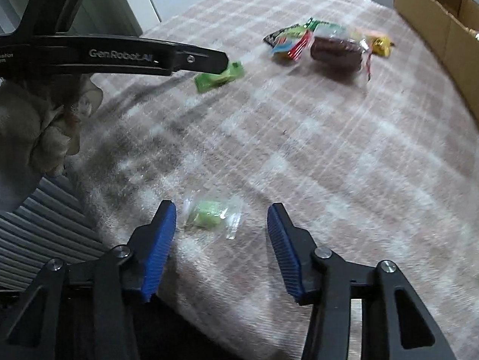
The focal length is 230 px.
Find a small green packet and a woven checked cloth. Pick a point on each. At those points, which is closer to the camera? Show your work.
Small green packet: at (206, 82), depth ≈ 20.8 cm
Woven checked cloth: at (386, 167), depth ≈ 12.4 cm
Compare the depths: 12.4 < 20.8
Closer: woven checked cloth
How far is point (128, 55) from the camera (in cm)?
10.7
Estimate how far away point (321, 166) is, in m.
0.139
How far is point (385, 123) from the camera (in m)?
0.143
